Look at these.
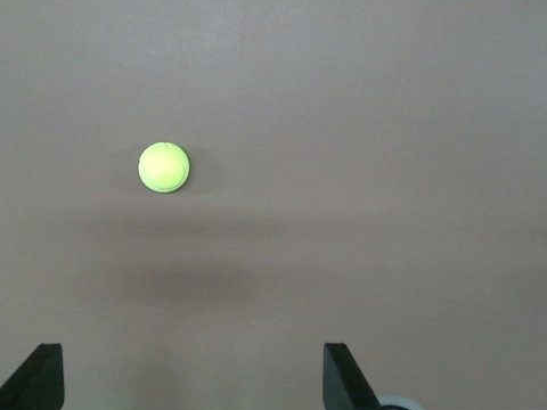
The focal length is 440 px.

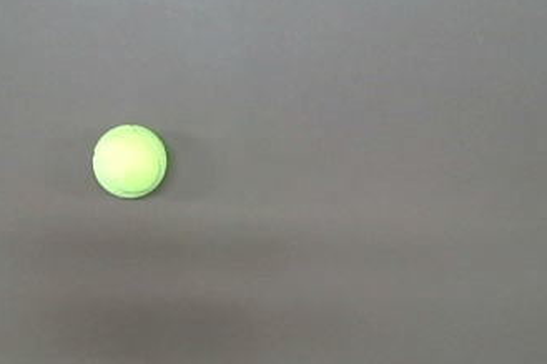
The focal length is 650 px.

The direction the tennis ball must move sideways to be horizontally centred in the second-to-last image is right.
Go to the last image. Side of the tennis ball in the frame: left.
